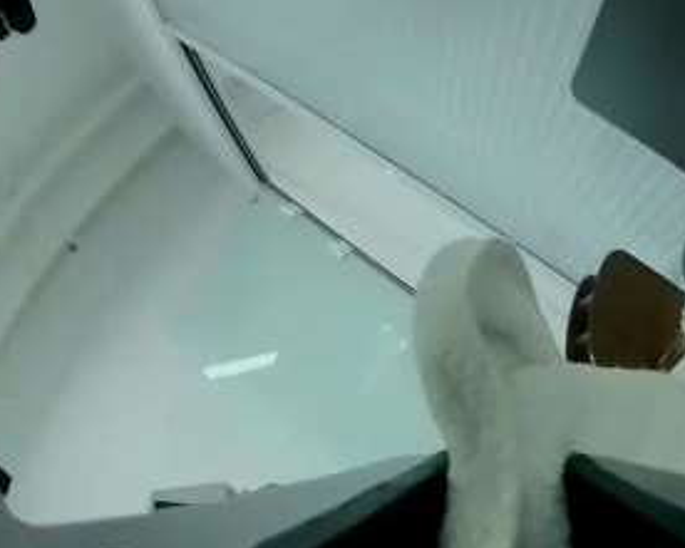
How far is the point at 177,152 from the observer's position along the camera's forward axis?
247.1 centimetres

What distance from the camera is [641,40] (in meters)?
0.201

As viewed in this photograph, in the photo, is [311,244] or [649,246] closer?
[649,246]

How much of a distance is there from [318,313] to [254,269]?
43.4 cm

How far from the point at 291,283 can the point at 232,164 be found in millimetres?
697

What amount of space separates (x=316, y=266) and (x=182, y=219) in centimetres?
92.7

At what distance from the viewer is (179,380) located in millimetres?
1996

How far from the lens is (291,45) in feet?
2.427

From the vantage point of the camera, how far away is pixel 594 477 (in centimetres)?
6.6

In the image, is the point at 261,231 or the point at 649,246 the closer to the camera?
the point at 649,246

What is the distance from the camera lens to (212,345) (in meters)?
1.986

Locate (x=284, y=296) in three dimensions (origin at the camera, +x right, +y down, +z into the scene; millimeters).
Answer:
(-284, 107, 1928)

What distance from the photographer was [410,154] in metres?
0.720

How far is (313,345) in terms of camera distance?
1.812 metres

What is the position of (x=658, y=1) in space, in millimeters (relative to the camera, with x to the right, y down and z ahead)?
(206, -209, 168)

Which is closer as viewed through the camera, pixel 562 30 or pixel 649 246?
pixel 562 30

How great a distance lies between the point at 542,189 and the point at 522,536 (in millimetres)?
536

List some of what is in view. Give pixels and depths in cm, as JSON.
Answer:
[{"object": "cloth", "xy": [495, 482], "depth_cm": 8.2}]
